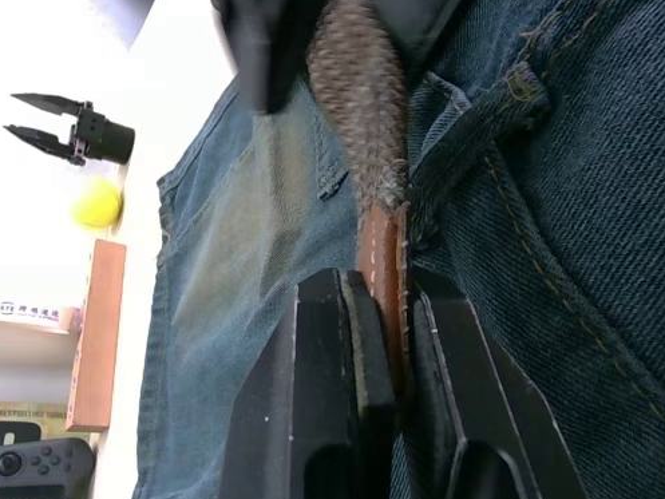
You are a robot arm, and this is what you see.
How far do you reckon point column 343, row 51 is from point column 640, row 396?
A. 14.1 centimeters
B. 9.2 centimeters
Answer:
B
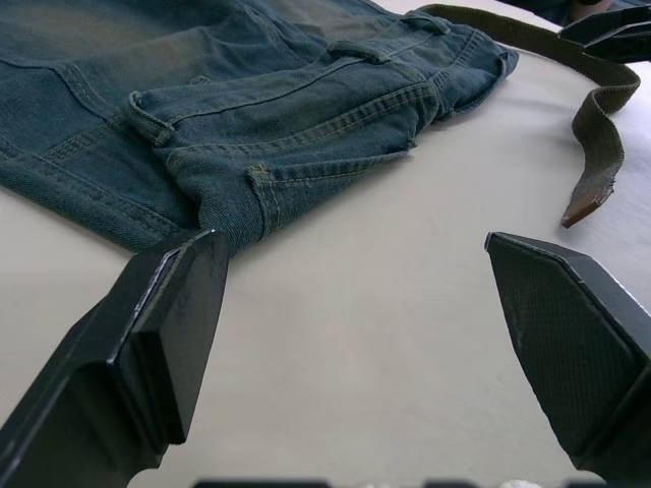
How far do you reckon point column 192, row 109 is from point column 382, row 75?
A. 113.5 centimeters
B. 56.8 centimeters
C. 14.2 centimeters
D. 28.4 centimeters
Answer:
C
